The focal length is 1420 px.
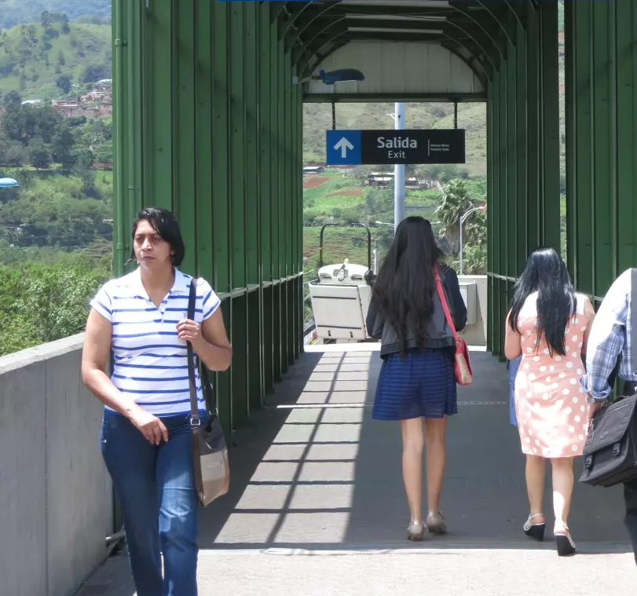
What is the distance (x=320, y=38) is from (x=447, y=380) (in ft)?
51.5

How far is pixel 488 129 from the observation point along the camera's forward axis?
24544mm

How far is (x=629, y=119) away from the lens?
433 inches

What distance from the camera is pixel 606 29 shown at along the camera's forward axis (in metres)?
11.6

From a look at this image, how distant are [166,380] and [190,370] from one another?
0.09 meters

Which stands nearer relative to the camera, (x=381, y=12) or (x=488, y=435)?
(x=488, y=435)

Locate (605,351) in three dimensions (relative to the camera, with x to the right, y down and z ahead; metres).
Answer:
(1.12, 0.21, 5.48)

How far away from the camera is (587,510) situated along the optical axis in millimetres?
8764

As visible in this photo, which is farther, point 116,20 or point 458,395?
point 458,395

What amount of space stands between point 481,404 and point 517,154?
5.10 metres

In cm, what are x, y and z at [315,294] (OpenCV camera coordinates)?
(-7, -7, 3199)

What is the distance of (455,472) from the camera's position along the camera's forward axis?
10418 millimetres

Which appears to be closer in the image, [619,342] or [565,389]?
[619,342]

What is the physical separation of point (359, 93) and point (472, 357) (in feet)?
16.1

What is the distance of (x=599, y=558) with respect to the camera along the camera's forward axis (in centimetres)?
713

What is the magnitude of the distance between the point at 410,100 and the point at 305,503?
51.6 ft

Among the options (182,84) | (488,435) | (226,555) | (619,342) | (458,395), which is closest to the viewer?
(619,342)

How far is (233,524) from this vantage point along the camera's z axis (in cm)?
839

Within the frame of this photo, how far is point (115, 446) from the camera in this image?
515 centimetres

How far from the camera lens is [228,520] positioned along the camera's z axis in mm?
8559

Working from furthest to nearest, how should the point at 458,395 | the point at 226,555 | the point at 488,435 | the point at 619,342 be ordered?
the point at 458,395 > the point at 488,435 > the point at 226,555 > the point at 619,342

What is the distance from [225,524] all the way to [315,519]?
21.0 inches

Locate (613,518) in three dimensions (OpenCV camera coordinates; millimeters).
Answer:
(1762, 1321, 8463)
